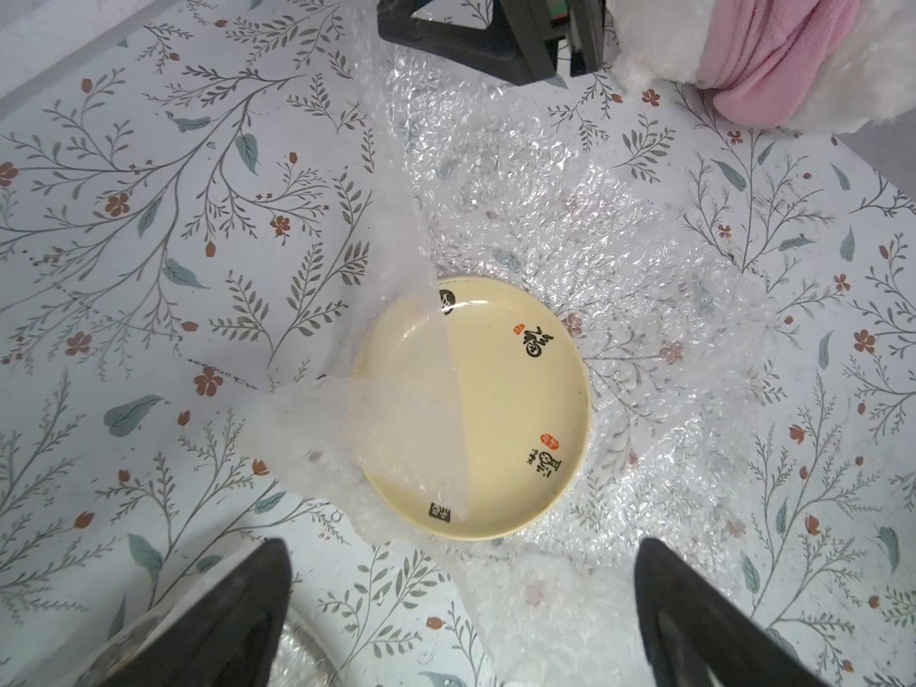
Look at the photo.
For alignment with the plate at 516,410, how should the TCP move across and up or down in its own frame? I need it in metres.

right: 0.031 m, down: 0.064 m

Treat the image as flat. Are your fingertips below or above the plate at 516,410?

below

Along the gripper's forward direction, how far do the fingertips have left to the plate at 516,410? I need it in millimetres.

143 mm

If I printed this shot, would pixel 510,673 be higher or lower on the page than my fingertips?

lower

